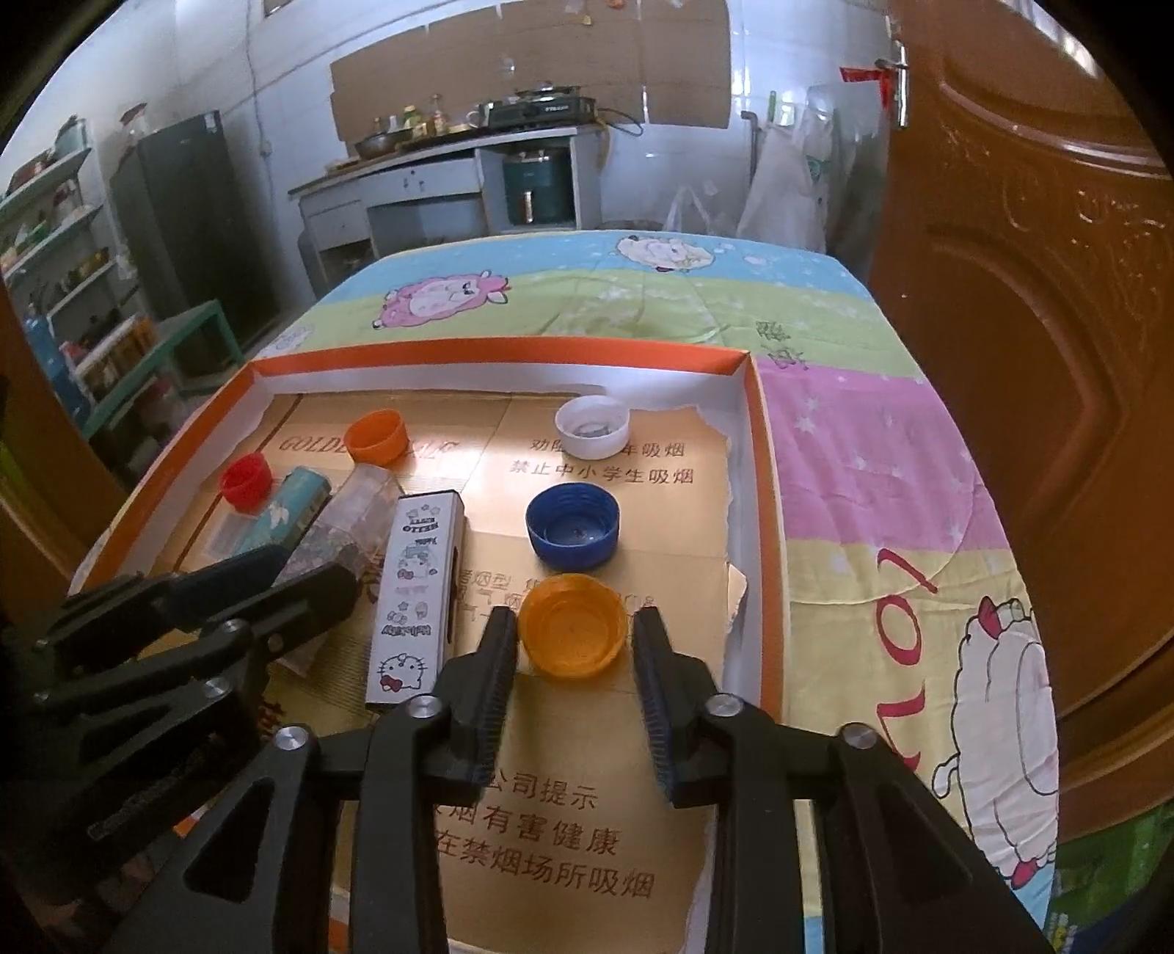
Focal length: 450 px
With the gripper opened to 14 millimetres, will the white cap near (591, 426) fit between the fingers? nope
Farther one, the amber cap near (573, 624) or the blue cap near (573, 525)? blue cap
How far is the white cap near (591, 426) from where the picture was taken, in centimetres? 18
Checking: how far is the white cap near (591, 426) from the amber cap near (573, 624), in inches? 3
